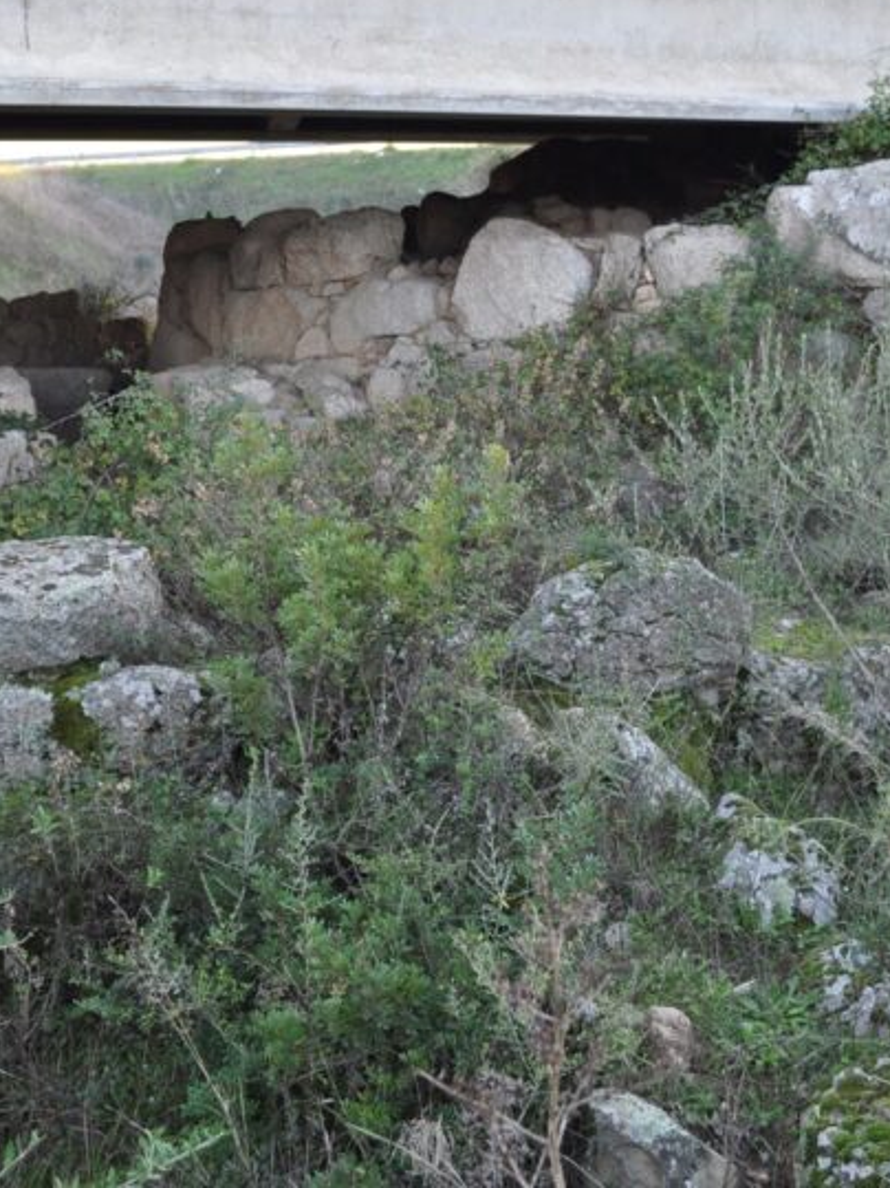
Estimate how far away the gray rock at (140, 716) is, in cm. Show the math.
Edge pixels: (73, 698), (207, 698)
Physical size ≈ 35.8 cm
Apparent size = 207 - 73 = 134 px
Focal length ≈ 1820 px
Depth = focal length · physical size / apparent size = 1820 · 35.8 / 134 = 486.2 cm
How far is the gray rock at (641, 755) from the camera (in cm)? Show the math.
Edge pixels: (561, 715), (711, 810)
Physical size ≈ 46.0 cm
Apparent size = √((711 - 561)² + (810 - 715)²) = 178 px
Depth = focal length · physical size / apparent size = 1820 · 46.0 / 178 = 470.3 cm
